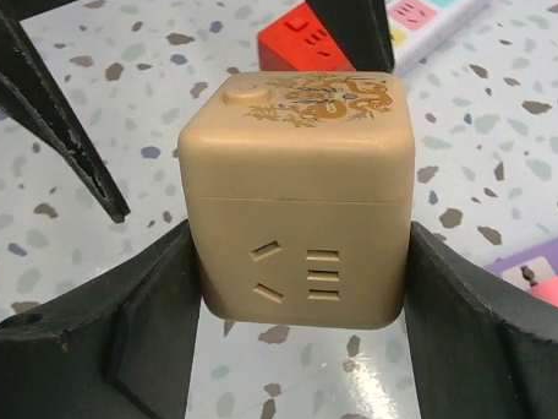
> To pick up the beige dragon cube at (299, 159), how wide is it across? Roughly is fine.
roughly 5 cm
